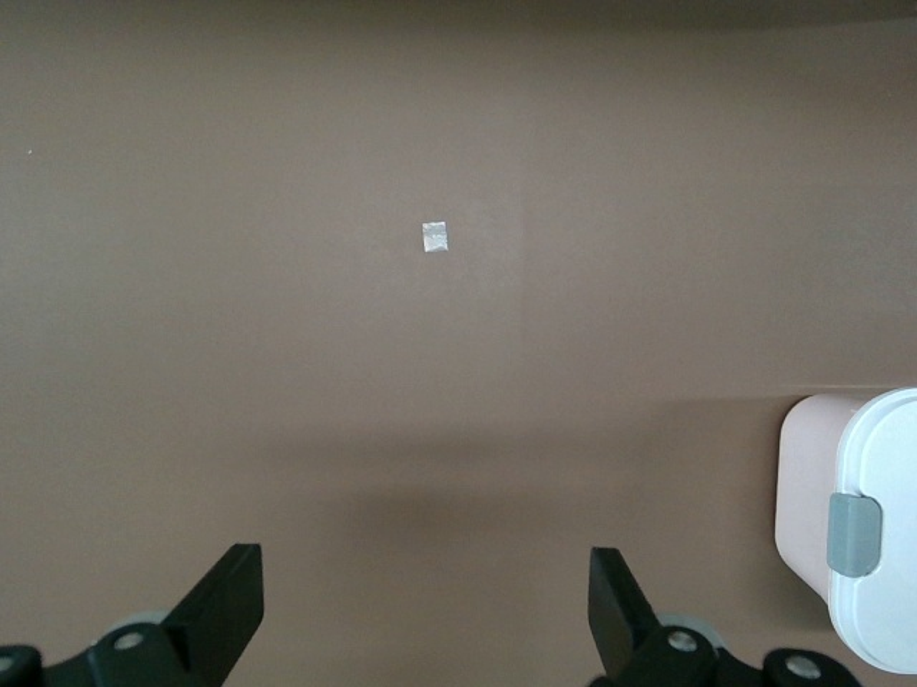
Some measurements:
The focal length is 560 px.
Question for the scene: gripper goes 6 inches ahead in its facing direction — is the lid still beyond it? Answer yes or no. yes
